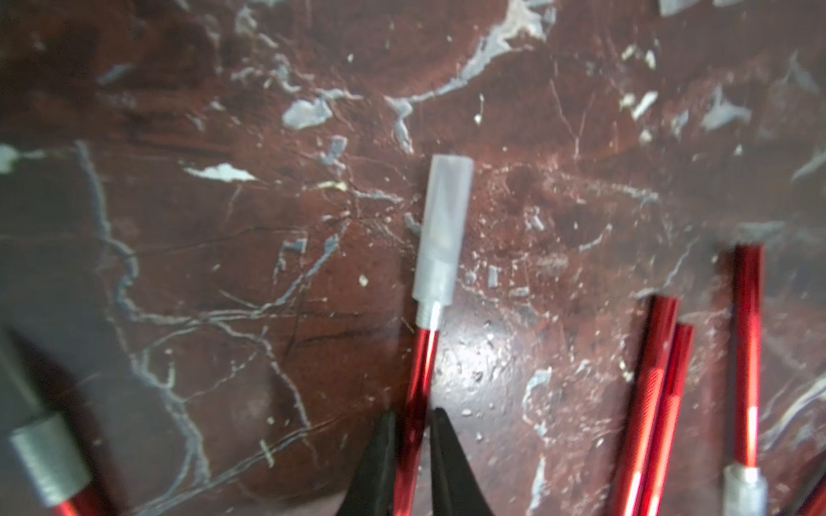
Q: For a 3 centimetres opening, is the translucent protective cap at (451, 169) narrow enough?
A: Yes.
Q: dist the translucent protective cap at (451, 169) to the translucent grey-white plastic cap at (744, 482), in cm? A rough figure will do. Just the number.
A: 19
